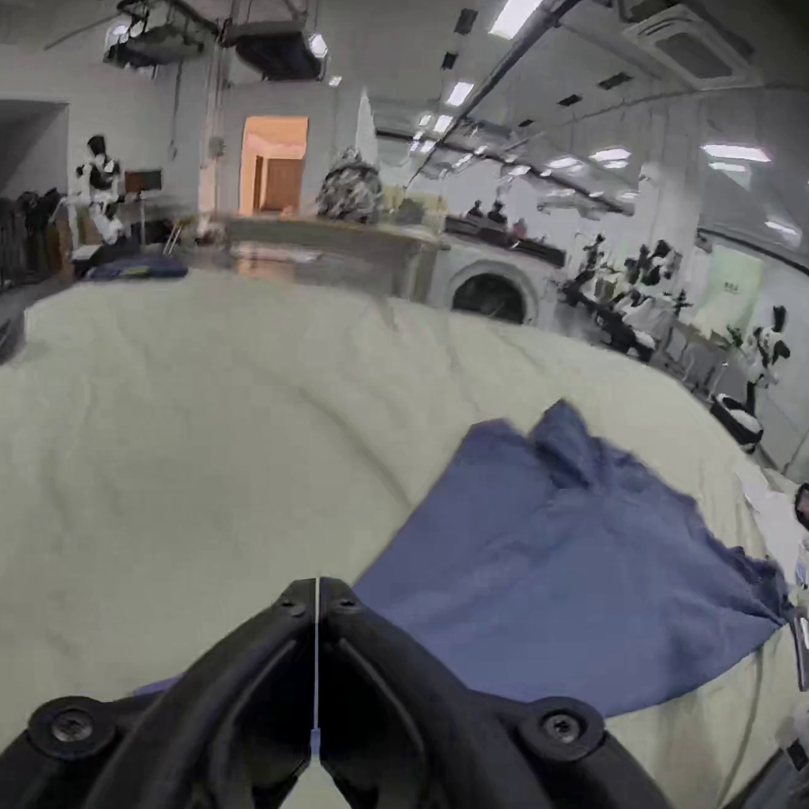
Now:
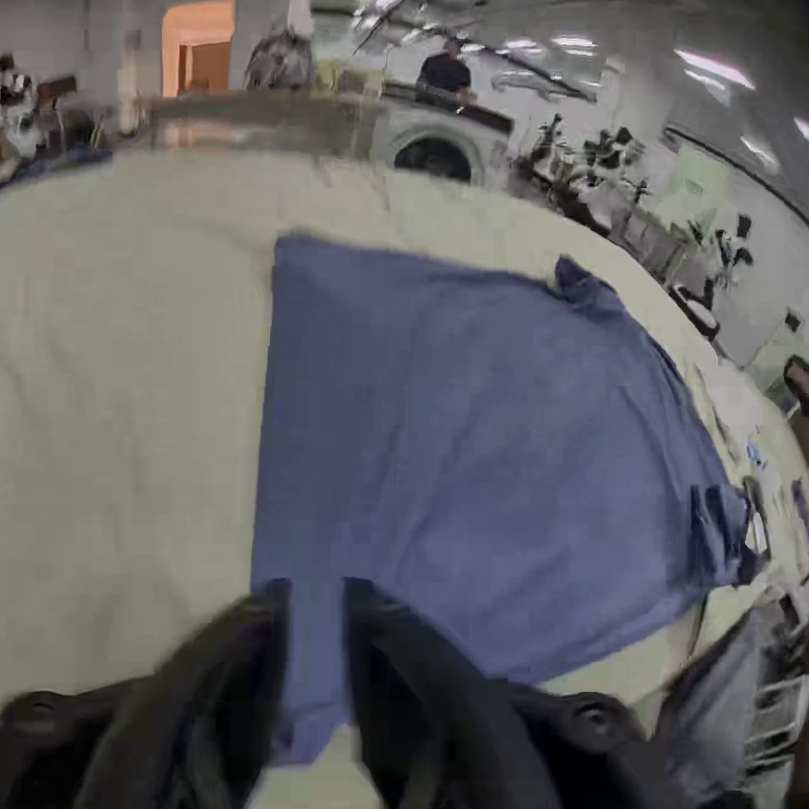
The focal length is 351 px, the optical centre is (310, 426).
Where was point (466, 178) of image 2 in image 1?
[520, 313]
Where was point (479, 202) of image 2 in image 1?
[536, 349]
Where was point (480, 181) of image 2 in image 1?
[534, 317]
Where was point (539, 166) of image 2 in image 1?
[584, 289]
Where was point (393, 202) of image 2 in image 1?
[454, 355]
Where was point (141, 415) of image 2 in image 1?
[188, 598]
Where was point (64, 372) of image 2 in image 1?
[112, 527]
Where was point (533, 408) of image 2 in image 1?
[582, 600]
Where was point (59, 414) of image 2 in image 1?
[102, 575]
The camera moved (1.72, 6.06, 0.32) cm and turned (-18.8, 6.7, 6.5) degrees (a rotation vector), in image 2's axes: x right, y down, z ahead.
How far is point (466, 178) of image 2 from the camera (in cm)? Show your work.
Same point in image 1: (520, 313)
Lens distortion: too large to triangulate
Estimated depth ≈ 119.0 cm
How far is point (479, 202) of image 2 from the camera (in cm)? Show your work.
Same point in image 1: (536, 349)
Lens distortion: too large to triangulate
Estimated depth ≈ 64.5 cm
